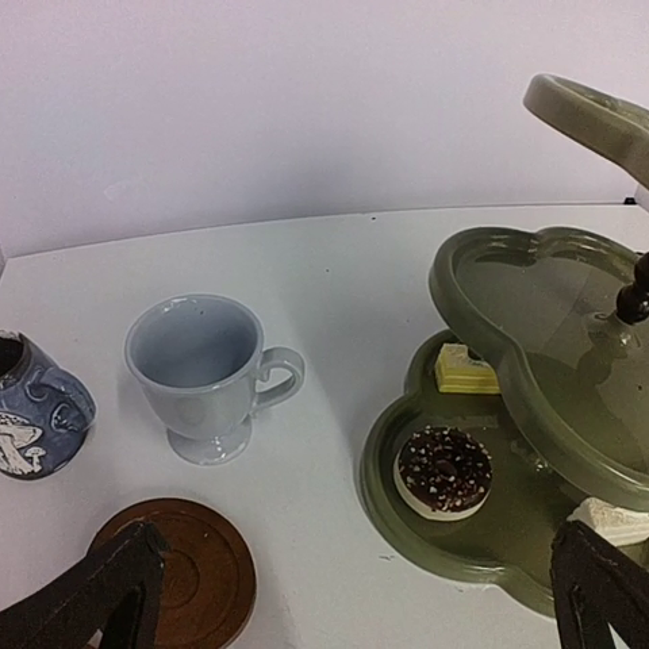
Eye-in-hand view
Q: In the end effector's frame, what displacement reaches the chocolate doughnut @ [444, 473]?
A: 56 mm right, 134 mm down, 161 mm forward
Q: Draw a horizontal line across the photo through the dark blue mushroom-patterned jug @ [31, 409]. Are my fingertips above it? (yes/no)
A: No
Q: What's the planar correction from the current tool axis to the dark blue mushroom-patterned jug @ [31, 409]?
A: 217 mm left, 73 mm down
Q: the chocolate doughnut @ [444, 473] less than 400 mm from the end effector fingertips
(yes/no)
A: Yes
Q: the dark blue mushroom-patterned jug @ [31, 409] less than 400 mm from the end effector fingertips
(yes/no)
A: Yes
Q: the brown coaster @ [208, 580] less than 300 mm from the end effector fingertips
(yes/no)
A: Yes
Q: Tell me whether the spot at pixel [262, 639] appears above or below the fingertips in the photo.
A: Below
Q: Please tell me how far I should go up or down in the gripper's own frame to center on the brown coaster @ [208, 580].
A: 155 mm down
